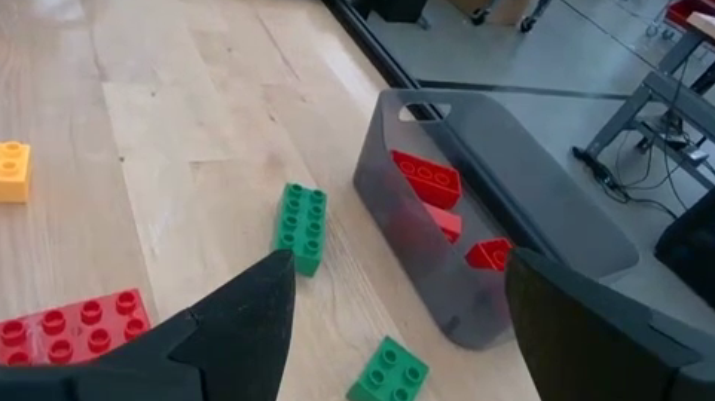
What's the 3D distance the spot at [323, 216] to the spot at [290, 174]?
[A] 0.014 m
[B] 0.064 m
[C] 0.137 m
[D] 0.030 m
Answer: B
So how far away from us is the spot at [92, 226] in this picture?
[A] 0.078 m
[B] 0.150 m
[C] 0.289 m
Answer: C
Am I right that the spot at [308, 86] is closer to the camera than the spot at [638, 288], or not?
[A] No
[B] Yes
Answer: B
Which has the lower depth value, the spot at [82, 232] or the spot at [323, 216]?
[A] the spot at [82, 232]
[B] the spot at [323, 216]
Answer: A
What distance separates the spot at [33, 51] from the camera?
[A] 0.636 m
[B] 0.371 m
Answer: B
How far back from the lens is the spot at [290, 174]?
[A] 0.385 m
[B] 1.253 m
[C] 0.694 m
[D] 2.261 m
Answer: A
